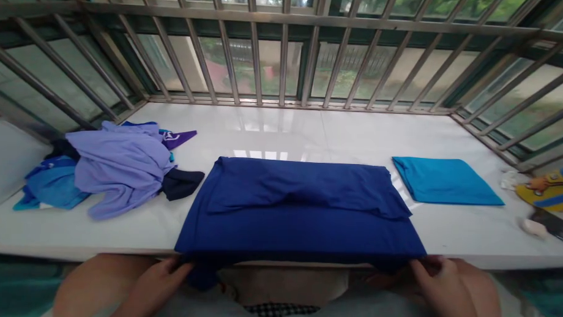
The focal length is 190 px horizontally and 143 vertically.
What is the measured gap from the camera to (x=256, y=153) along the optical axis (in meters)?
1.287

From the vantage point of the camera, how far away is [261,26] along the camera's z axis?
1.774 feet

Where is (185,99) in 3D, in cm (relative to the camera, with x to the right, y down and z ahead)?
(-43.4, -35.4, 83.0)

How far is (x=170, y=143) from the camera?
0.651 metres

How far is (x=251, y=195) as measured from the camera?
514 mm

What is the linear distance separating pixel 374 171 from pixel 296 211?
27.4 cm

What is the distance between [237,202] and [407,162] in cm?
53.0

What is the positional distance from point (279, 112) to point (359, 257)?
2.395ft

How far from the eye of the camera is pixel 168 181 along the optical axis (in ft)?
1.730

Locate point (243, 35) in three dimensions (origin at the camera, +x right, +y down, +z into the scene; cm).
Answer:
(-13.6, -57.0, 59.1)

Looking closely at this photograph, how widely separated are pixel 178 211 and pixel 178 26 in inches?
28.55

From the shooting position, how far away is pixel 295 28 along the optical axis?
538mm

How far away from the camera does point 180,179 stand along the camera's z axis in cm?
53.7

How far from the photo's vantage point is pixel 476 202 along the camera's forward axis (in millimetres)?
525

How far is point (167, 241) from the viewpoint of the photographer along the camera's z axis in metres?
0.463

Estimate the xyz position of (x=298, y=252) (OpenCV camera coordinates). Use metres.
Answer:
(0.040, 0.275, 0.480)

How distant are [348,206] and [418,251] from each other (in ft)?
0.590
